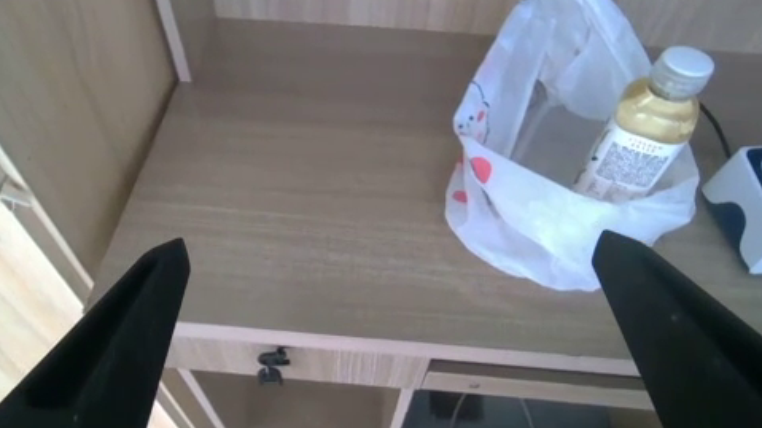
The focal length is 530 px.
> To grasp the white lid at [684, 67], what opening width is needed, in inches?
That'd be about 1.4 inches.
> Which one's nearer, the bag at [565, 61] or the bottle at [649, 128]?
That would be the bottle.
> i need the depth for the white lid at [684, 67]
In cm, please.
Maybe 38.7 centimetres.
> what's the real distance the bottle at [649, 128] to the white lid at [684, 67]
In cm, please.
4.8 centimetres or so.
